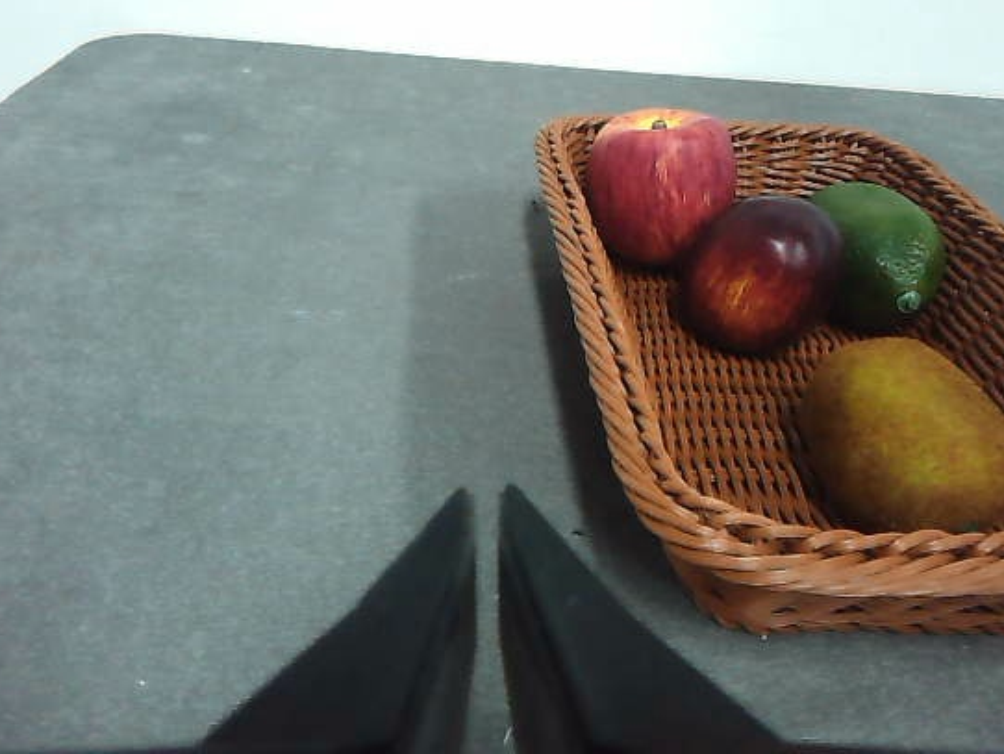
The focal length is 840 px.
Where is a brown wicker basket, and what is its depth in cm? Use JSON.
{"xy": [614, 351], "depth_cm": 26.2}
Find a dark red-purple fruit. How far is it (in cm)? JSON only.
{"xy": [762, 271], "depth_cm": 32.4}
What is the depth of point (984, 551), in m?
0.200
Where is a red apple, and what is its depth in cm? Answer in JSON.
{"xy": [660, 186], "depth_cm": 36.8}
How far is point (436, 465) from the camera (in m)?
0.295
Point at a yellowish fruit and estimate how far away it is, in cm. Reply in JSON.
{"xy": [910, 434], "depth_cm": 25.2}
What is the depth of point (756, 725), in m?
0.069
